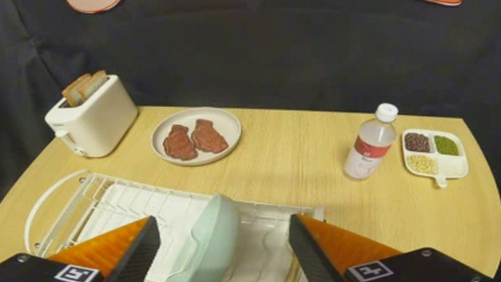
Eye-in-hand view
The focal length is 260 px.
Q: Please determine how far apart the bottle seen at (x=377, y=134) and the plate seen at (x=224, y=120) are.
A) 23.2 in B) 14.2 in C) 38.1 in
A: B)
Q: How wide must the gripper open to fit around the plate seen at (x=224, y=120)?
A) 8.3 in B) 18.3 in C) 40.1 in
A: A)
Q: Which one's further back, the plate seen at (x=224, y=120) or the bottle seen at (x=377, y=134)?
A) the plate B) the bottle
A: A)
